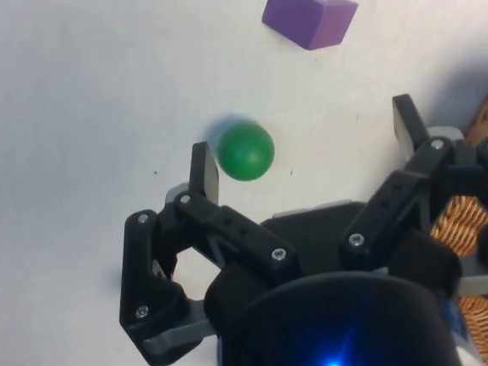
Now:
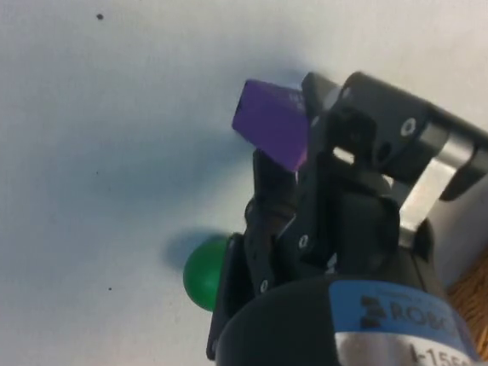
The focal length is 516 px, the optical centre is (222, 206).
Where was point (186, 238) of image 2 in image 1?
[219, 124]
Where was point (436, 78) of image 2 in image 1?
out of view
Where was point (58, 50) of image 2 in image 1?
out of view
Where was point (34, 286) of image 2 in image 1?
[95, 166]
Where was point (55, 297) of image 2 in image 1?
[111, 178]
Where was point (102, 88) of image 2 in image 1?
out of view
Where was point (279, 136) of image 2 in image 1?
[298, 20]
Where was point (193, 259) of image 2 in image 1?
[226, 135]
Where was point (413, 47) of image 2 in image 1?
out of view
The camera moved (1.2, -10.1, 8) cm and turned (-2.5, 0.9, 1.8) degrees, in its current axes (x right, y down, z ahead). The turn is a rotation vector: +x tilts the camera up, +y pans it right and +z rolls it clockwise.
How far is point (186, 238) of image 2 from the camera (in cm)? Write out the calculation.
Same point in image 1: (219, 124)
Lens distortion: small
With the camera's turn undone = (219, 124) rotated by (2.5, -0.9, -1.8) degrees = (208, 101)
Shift in y = 101 − 238 = -137 px
Pixels from centre = 101 − 206 = -105 px
Depth = (focal length × move down − pixels from centre × move ahead) / shift = (516 × (-10.1) − (-105) × 8) / (-137) = (-5211.6 − (-840)) / (-137) = -4371.6 / (-137) = 31.9 cm
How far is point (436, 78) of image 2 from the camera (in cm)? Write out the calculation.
Same point in image 1: out of view, so can't triangulate
Depth ≈ 25.4 cm
